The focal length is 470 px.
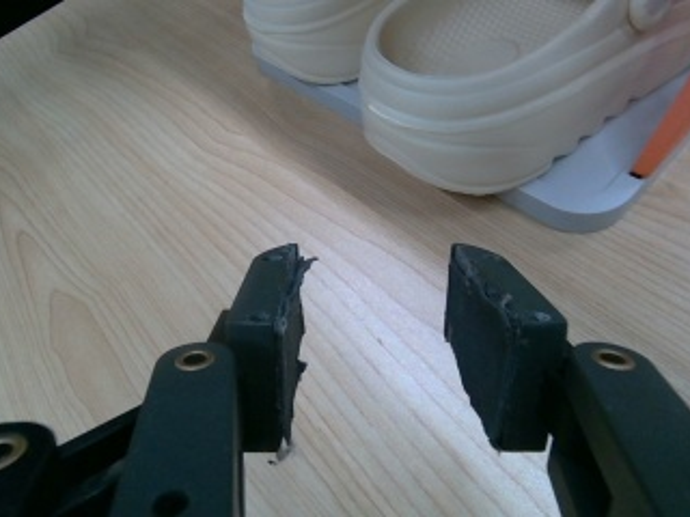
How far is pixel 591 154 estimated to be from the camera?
0.197m

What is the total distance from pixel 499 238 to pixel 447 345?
53 mm

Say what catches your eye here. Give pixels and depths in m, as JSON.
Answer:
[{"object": "clogs", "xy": [486, 98], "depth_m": 0.159}]

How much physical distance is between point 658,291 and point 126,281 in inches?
9.00

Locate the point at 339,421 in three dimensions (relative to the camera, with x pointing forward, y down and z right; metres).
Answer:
(0.170, 0.059, -0.002)

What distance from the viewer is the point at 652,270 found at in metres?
0.177

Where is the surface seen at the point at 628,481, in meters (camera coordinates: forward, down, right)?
(0.051, 0.024, 0.031)

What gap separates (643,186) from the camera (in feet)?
0.607

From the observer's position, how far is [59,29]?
0.400 m

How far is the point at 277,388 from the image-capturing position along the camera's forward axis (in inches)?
2.97

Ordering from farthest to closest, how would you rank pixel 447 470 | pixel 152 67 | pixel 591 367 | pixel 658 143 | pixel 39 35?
pixel 39 35
pixel 152 67
pixel 658 143
pixel 447 470
pixel 591 367

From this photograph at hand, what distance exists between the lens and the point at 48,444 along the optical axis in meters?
0.056

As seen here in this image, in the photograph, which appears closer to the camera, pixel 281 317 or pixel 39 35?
pixel 281 317

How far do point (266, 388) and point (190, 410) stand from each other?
17 millimetres

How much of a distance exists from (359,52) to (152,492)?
23.8 centimetres

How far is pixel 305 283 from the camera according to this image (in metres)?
0.205

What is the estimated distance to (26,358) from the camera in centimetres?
21.5

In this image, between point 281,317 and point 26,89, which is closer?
point 281,317
